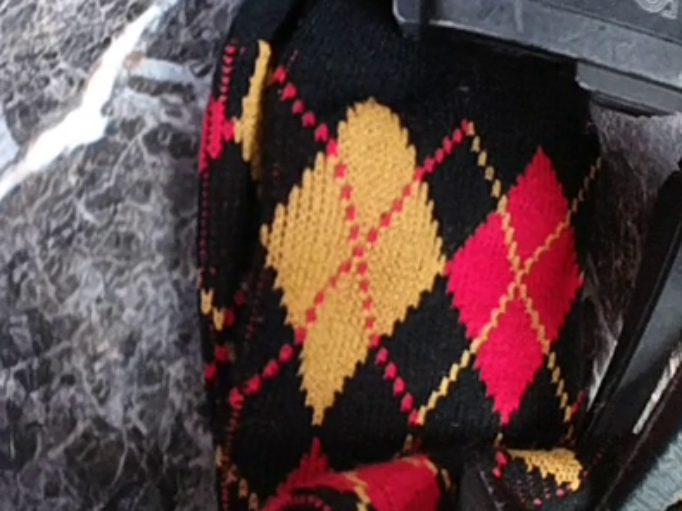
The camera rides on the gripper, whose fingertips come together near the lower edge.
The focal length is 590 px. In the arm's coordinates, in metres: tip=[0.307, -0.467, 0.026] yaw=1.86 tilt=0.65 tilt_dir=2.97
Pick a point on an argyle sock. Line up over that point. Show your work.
Argyle sock: pixel (399, 183)
Spot straight below the gripper: (311, 507)
Offset right in the picture ≈ 0.017 m
Offset up in the picture ≈ 0.057 m
Picture right, in the arm's axes = (cos(yaw), sin(yaw)) = (cos(1.86), sin(1.86)) = (-0.285, 0.958)
Picture up, in the arm's axes = (-sin(yaw), cos(yaw)) = (-0.958, -0.285)
Move = offset right × picture right + offset up × picture up = 0.017 × (-0.285, 0.958) + 0.057 × (-0.958, -0.285) = (-0.059, 0.000) m
Goal = tip + move = (0.307, -0.467) + (-0.059, 0.000) = (0.248, -0.467) m
Length of the move = √((-0.059)² + 0.000²) = 0.059 m
Lined up before moving (within 0.02 m)? 0.059 ≥ 0.02, so no
